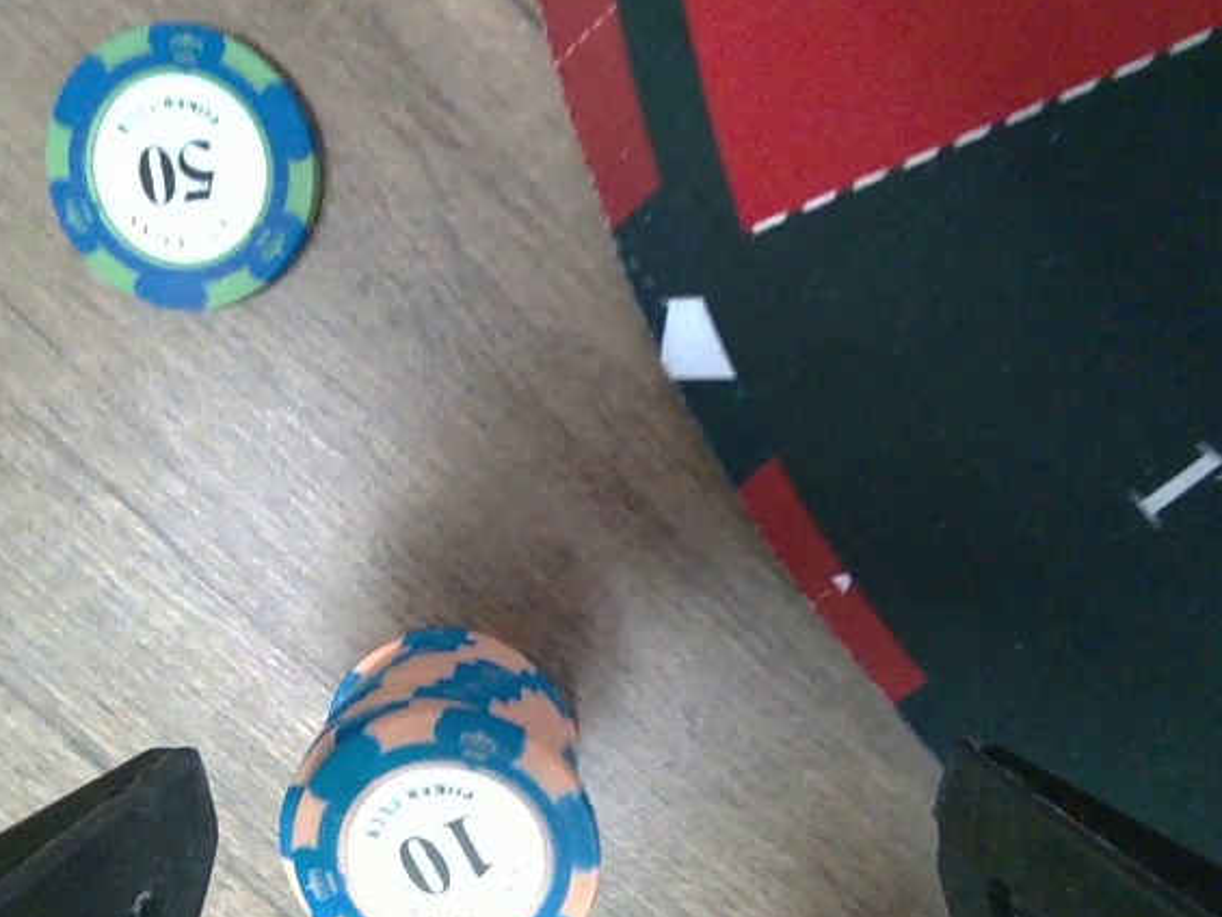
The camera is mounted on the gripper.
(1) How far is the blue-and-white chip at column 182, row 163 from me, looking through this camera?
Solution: roughly 122 millimetres
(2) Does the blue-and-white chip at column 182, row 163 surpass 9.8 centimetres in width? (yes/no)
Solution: no
